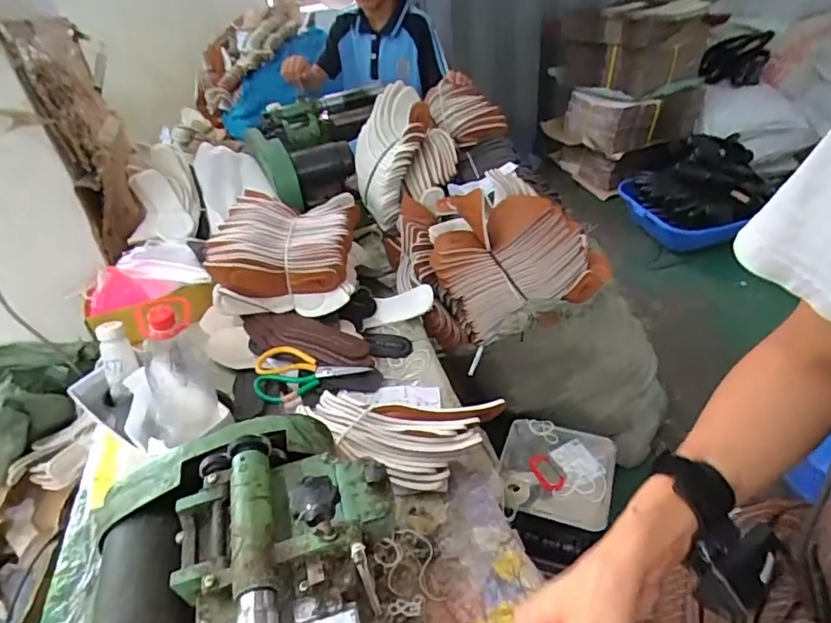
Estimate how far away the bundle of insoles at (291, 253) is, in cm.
106.0
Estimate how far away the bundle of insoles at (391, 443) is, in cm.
78.3
